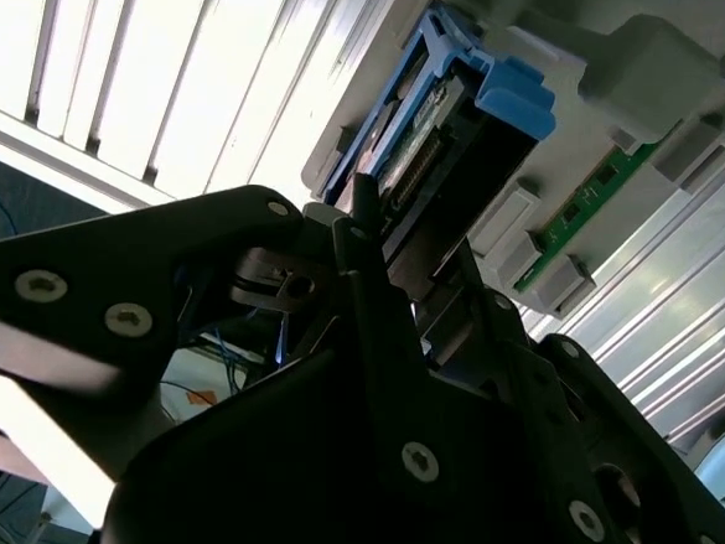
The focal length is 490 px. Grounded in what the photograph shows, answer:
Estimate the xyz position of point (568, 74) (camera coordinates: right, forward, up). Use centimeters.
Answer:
(11.4, 26.8, 11.0)

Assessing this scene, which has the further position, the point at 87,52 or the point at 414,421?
the point at 87,52

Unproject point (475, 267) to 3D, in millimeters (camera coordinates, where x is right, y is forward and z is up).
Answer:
(32, 141, 1)

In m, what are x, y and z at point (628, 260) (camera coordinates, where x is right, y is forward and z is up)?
(0.185, 0.338, 0.008)

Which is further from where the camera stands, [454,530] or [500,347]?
[500,347]

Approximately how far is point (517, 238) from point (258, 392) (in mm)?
277

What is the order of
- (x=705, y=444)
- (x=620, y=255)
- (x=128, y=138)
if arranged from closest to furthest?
(x=128, y=138)
(x=620, y=255)
(x=705, y=444)

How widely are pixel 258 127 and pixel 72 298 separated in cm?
25.6

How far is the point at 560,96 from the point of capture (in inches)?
10.82

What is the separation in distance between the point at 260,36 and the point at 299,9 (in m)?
0.027

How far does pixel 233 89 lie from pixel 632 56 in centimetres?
22.6

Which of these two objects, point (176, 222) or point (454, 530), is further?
point (176, 222)

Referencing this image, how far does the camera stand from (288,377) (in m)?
0.079

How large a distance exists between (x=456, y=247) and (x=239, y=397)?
0.087m

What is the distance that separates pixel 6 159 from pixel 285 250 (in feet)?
1.046

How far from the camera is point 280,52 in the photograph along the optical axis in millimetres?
281

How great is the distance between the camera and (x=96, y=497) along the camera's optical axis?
0.214 feet

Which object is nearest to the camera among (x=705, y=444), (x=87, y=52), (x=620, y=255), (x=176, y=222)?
(x=176, y=222)

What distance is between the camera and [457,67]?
140mm

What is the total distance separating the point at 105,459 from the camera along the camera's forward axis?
0.212ft

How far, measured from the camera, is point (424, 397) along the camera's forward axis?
0.078 meters

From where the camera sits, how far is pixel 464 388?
9.2 cm

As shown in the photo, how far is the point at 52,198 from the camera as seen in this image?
1.271 m
